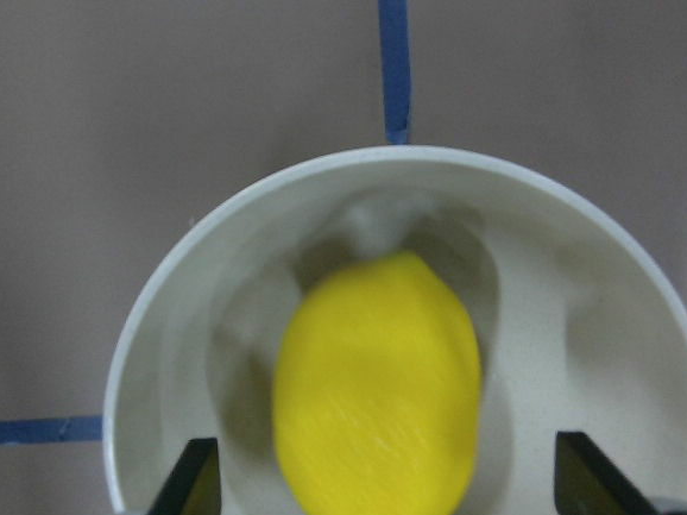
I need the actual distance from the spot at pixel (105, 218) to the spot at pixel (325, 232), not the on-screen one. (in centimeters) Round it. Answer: About 8 cm
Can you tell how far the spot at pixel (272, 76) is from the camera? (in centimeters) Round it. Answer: About 19 cm
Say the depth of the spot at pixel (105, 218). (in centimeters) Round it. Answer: About 21 cm
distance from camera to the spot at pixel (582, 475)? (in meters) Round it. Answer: About 0.12 m
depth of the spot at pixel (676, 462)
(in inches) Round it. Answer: About 6 in
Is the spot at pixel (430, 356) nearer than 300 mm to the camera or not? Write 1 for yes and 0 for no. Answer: 1
